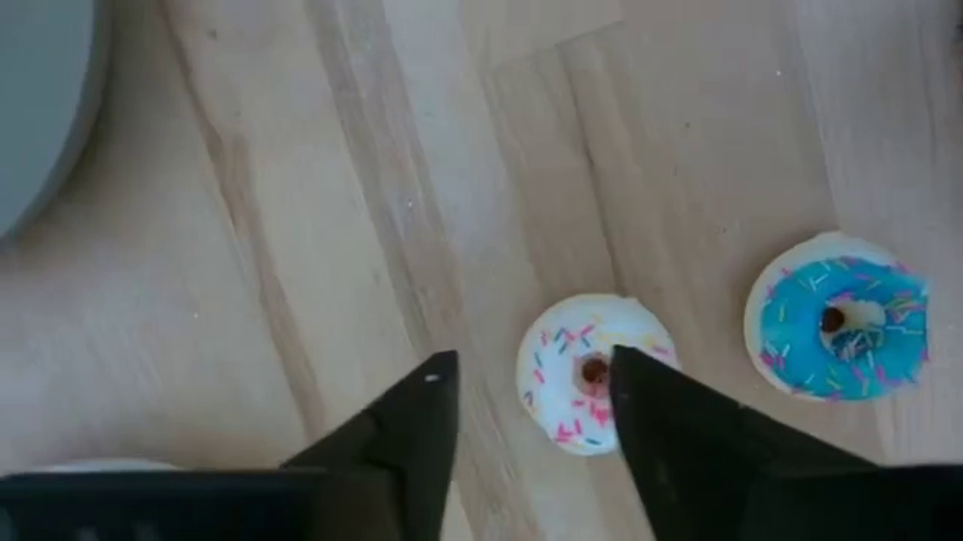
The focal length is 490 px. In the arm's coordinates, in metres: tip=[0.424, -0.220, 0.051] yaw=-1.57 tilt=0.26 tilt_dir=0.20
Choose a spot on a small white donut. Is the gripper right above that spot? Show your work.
Small white donut: at (590, 323)
Going straight down, the gripper lands at: (524, 317)
Gap right in the picture ≈ 0.019 m
Gap up in the picture ≈ 0.001 m
Picture right, in the arm's axes = (cos(yaw), sin(yaw)) = (cos(-1.57), sin(-1.57)) = (0.001, -1.000)
Picture up, in the arm's axes = (-sin(yaw), cos(yaw)) = (1.000, 0.001)
Move = gap right × picture right + gap up × picture up = 0.019 × (0.001, -1.000) + 0.001 × (1.000, 0.001) = (0.001, -0.019) m
Target = tip + move = (0.424, -0.220) + (0.001, -0.019) = (0.425, -0.239) m
Length of the move = √(0.001² + (-0.019)²) = 0.019 m
Lined up (within 0.02 m)? 0.019 < 0.02, so yes
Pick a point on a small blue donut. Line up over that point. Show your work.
Small blue donut: at (847, 362)
Going straight down, the gripper lands at: (524, 317)
Gap right in the picture ≈ 0.091 m
Gap up in the picture ≈ -0.009 m
Picture right, in the arm's axes = (cos(yaw), sin(yaw)) = (cos(-1.57), sin(-1.57)) = (0.001, -1.000)
Picture up, in the arm's axes = (-sin(yaw), cos(yaw)) = (1.000, 0.001)
Move = gap right × picture right + gap up × picture up = 0.091 × (0.001, -1.000) + (-0.009) × (1.000, 0.001) = (-0.009, -0.091) m
Target = tip + move = (0.424, -0.220) + (-0.009, -0.091) = (0.415, -0.311) m
Length of the move = √((-0.009)² + (-0.091)²) = 0.091 m
Lined up already (within 0.02 m)? 0.091 ≥ 0.02, so no
